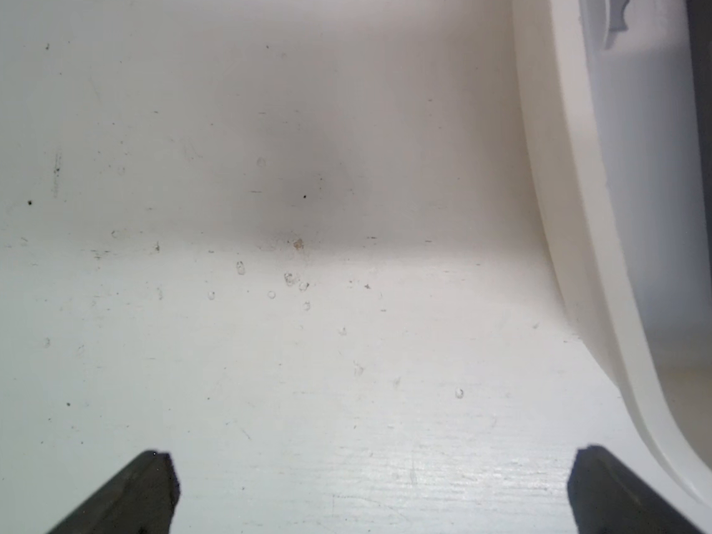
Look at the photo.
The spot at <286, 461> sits 198 mm from the camera.
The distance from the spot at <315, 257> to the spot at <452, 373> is 80 mm.
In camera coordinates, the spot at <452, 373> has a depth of 195 mm.
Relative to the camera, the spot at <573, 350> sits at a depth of 194 mm.
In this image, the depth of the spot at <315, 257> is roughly 190 mm.
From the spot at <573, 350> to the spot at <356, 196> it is 121 mm.
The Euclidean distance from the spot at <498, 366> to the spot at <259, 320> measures 111 mm.
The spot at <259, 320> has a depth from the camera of 193 mm.
